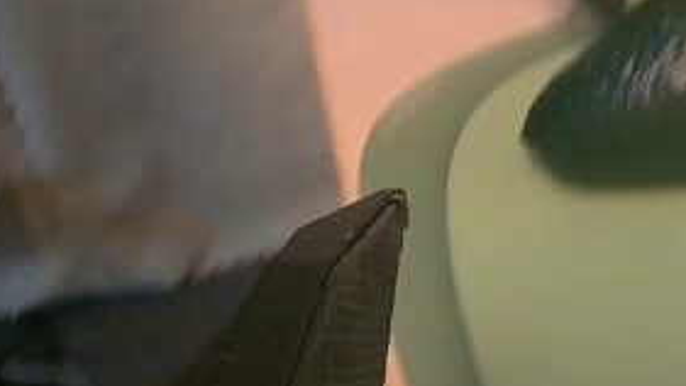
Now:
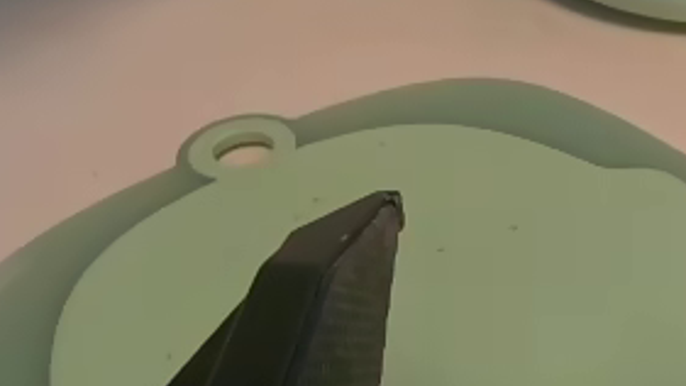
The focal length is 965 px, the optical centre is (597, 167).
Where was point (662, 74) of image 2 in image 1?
out of view
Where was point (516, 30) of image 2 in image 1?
out of view
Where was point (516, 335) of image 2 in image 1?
out of view
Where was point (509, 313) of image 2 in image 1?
out of view
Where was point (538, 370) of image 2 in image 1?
out of view
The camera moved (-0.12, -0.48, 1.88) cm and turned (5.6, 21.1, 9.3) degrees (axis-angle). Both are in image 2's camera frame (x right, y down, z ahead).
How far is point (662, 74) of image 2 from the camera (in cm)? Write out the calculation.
Match in image 1: out of view, so can't triangulate
Depth ≈ 35.6 cm
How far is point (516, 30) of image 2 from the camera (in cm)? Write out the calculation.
Match in image 1: out of view, so can't triangulate
Depth ≈ 37.9 cm
